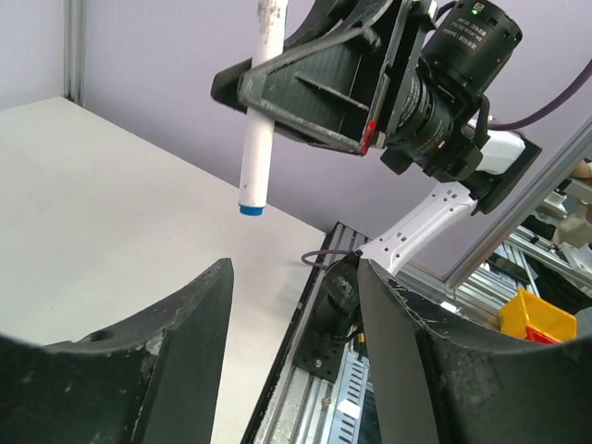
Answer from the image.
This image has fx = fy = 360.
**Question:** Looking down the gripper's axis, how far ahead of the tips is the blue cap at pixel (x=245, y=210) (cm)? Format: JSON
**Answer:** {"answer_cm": 4.9}

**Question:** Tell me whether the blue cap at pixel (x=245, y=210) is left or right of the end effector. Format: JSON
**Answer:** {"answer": "left"}

